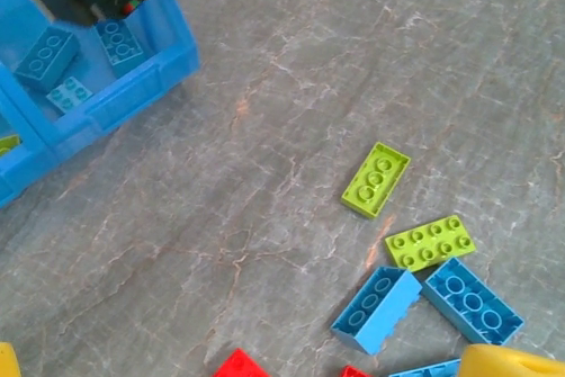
[INFO] required jaw opening for the lime green lego at 367,193: 3 cm
[INFO] which nearer the light blue brick at 383,301 vs the lime green lego at 367,193: the light blue brick
[INFO] distance the lime green lego at 367,193 to the light blue brick at 383,301: 10 cm
